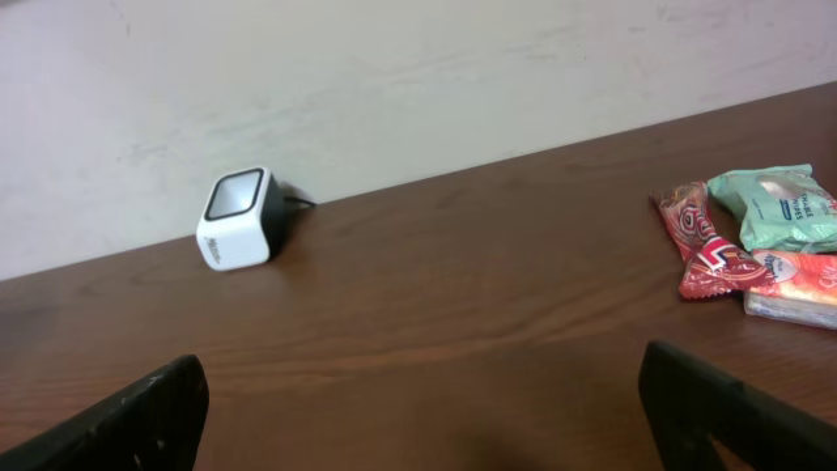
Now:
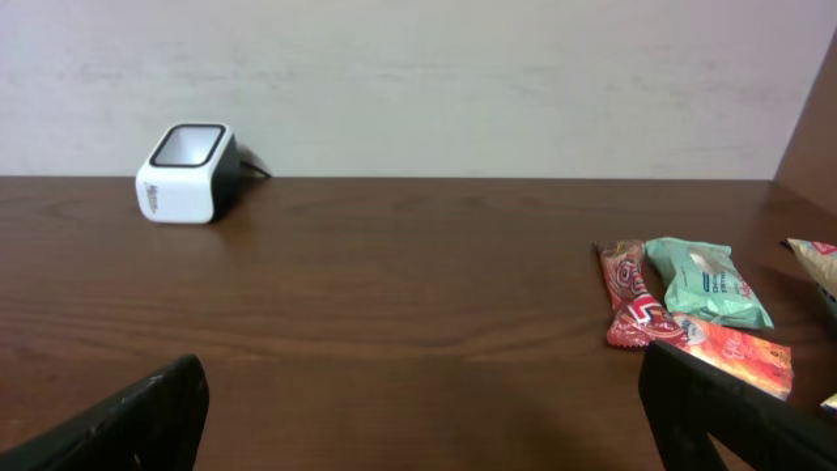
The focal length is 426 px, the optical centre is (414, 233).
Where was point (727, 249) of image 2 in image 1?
[806, 167]
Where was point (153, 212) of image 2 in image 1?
[217, 262]
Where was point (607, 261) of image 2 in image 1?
[667, 211]
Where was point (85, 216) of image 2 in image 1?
[163, 279]
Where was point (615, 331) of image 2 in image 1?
[688, 284]
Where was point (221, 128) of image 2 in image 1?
[260, 171]
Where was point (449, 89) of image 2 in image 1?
[464, 77]
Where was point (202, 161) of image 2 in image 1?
[249, 206]
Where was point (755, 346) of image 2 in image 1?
out of view
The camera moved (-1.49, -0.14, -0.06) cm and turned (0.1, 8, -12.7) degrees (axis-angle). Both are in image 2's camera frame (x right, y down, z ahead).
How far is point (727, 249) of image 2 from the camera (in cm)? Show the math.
Same point in image 1: (806, 167)
Lens distortion: small
Without the rotation = (806, 167) rotated by (-0.1, -8, 12.7) degrees = (712, 247)
Parallax in x = 712 - 727 = -15 px
Pixels from centre = 712 - 414 = 298 px
Depth = (focal length * move right - pixels from centre * move ahead) / parallax = (426 * (-1.49) - 298 * (-0.06)) / (-15) = (-634.74 - (-17.88)) / (-15) = -616.86 / (-15) = 41.1 cm
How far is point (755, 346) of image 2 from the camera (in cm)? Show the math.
Same point in image 1: out of view, so can't triangulate
Estimated depth ~ 30.3 cm
